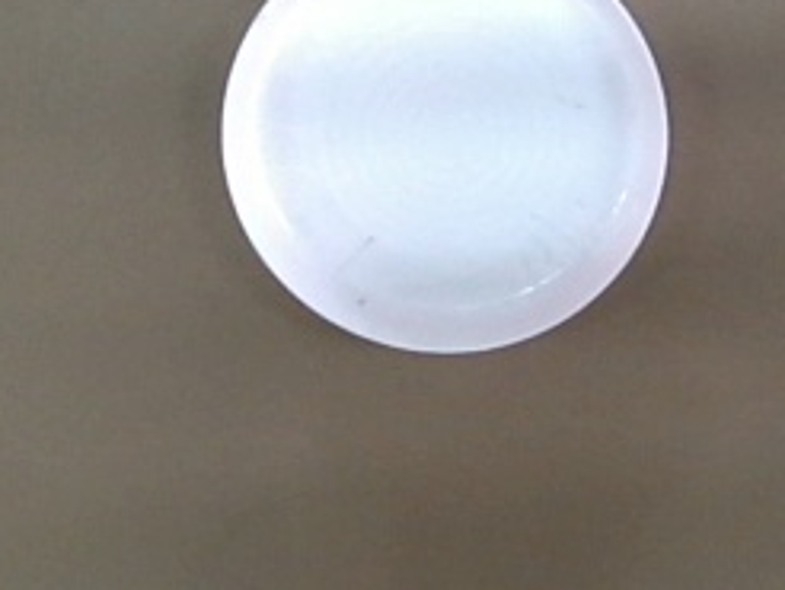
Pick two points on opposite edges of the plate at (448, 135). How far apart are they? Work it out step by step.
True size ~ 18.5 cm
Edges: (229, 189), (660, 82)
Size in the image = sqrt((660 - 229)**2 + (189 - 82)**2) = 444 px
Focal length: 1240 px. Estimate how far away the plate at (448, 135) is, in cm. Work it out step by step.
Distance from the camera = focal length * true size / size in the image = 1240 * 18.5 / 444 = 51.7 cm
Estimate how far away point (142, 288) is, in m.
0.541
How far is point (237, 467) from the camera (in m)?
0.563
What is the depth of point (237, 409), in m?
0.556
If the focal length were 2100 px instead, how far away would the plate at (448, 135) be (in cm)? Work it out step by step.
Distance from the camera = focal length * true size / size in the image = 2100 * 18.5 / 444 = 87.5 cm
